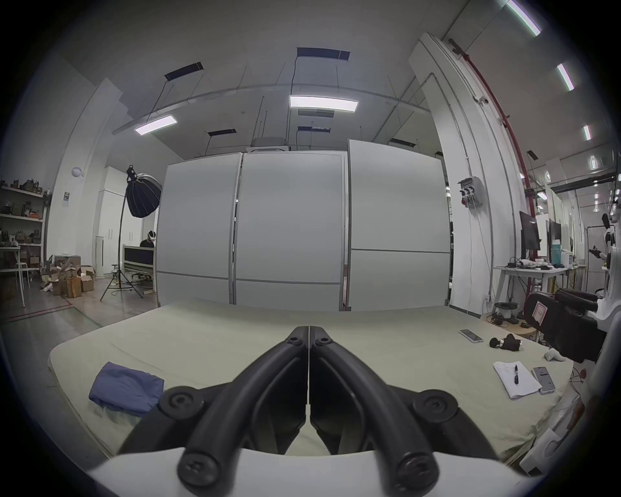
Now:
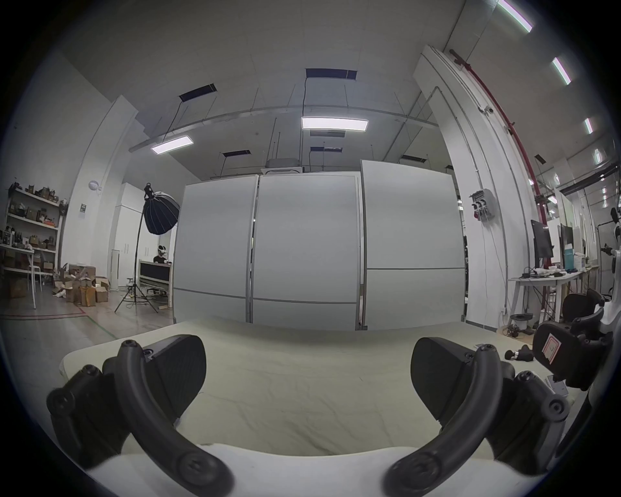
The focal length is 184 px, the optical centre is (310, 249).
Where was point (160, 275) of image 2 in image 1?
[144, 259]
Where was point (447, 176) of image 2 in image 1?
[437, 160]
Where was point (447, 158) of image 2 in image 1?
[437, 144]
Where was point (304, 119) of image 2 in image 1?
[292, 98]
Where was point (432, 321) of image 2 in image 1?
[416, 304]
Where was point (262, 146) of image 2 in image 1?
[248, 125]
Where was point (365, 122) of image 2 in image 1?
[355, 103]
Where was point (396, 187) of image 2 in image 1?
[383, 168]
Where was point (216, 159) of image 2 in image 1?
[200, 139]
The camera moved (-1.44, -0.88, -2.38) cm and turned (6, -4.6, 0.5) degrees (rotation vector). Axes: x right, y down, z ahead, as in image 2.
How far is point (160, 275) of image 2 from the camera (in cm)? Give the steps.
In image 1: (144, 259)
Lens distortion: too large to triangulate
Depth by eye ≈ 287.7 cm
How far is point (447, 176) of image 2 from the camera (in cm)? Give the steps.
In image 1: (437, 160)
Lens distortion: too large to triangulate
Depth by eye ≈ 167.7 cm
